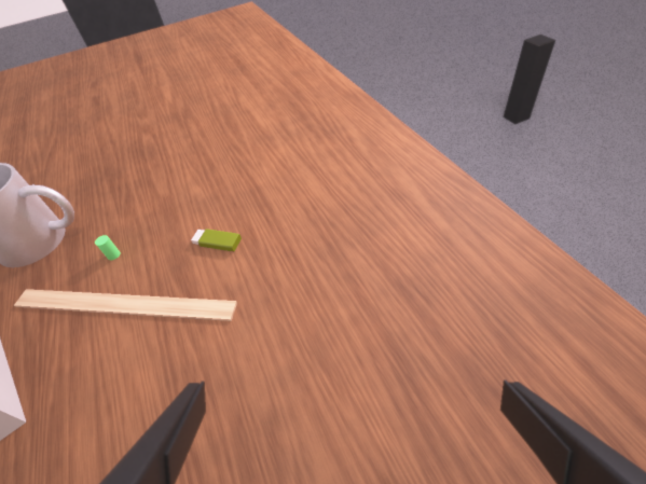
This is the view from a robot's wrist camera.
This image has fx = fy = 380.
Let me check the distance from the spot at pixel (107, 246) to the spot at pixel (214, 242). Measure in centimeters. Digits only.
11.4
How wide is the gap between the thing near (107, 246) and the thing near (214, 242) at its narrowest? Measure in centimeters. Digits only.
8.4
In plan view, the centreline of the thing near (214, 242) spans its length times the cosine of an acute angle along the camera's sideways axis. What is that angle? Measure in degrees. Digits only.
16
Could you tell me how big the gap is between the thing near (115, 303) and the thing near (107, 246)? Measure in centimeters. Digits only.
4.5
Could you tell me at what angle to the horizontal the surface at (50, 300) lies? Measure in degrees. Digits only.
0
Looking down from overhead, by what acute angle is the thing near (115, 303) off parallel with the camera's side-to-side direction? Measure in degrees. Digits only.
7
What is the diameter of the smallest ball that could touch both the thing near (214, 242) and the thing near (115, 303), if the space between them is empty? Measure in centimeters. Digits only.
6.2
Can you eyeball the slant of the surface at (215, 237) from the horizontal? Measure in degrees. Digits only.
1
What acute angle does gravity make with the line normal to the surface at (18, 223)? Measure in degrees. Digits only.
90
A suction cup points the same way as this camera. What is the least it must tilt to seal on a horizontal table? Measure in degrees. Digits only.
42
